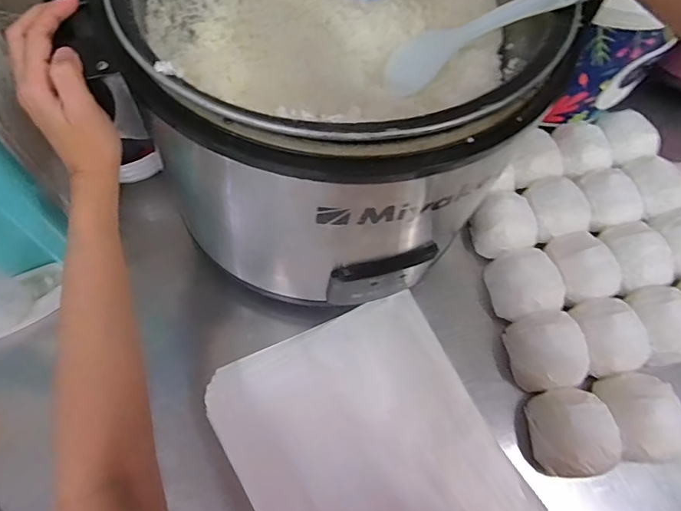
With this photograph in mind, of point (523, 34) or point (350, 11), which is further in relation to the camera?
point (350, 11)

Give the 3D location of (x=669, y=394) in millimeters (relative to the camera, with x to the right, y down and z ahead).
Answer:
(331, 140, 488)

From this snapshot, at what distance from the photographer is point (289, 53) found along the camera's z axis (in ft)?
1.65

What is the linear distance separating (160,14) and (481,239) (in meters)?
0.44

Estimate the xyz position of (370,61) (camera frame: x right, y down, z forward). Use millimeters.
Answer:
(30, -209, 487)

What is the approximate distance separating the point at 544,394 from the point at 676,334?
16.0cm

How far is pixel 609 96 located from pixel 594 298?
11.04 inches

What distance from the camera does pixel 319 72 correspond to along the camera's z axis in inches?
19.47

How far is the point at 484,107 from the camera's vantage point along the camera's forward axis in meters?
0.30

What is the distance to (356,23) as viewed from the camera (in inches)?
19.44

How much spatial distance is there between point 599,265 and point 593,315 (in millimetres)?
68

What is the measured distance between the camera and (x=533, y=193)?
60.9 cm

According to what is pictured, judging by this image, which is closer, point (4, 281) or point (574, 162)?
point (4, 281)

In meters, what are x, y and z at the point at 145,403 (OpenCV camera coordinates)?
(-0.136, 0.103, 0.305)

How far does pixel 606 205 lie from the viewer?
1.999 feet

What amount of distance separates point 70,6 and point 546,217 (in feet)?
1.80

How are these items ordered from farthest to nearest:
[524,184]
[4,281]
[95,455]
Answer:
[524,184], [4,281], [95,455]

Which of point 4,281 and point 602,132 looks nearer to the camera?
point 4,281

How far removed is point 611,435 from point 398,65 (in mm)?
435

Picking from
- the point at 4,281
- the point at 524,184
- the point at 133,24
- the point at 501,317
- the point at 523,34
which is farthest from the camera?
the point at 524,184

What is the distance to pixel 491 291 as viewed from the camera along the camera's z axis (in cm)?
57.1

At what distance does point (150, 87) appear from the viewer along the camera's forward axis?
0.961 ft

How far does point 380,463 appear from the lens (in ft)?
1.57
